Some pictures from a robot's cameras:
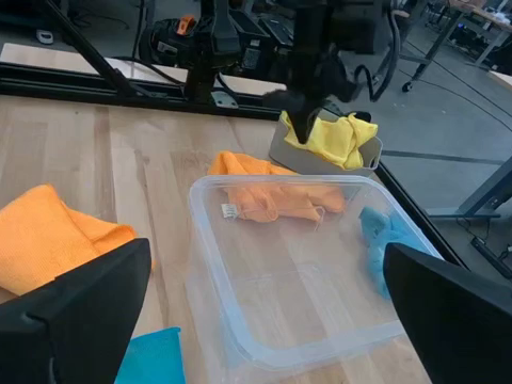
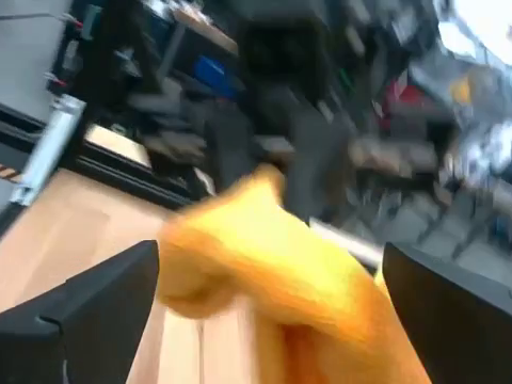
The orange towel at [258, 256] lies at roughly 10.3 cm from the camera.
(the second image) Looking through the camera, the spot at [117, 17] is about 40.0 cm away.
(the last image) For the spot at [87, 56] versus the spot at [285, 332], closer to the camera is the spot at [285, 332].
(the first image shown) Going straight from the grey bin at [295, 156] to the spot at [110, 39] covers 256.2 cm.
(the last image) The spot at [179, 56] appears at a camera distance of 231.0 cm.
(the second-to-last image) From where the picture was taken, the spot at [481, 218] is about 250.6 cm away.
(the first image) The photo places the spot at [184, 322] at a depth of 38.1 cm.
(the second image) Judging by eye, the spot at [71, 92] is 43.6 cm from the camera.
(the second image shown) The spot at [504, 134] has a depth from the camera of 357.7 cm.
